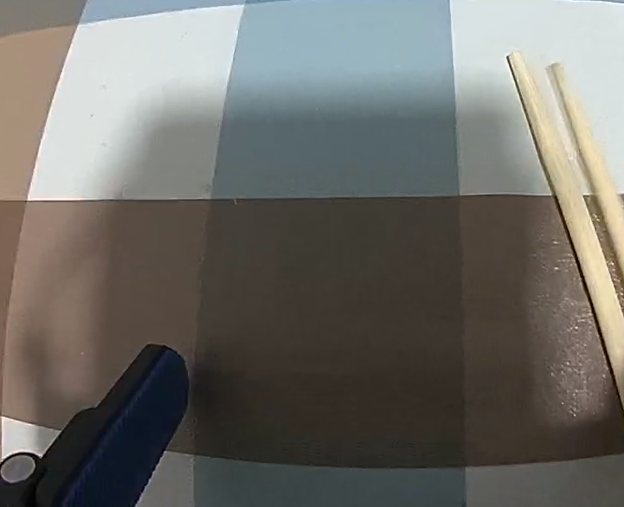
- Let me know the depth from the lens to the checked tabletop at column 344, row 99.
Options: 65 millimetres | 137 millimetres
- 137 millimetres
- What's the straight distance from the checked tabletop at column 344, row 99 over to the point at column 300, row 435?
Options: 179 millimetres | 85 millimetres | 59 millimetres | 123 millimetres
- 85 millimetres
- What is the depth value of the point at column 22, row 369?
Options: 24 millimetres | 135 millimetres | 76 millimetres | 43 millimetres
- 135 millimetres
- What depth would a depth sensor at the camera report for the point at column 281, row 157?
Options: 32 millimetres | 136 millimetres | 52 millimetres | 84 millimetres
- 136 millimetres
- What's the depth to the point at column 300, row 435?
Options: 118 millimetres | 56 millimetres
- 118 millimetres
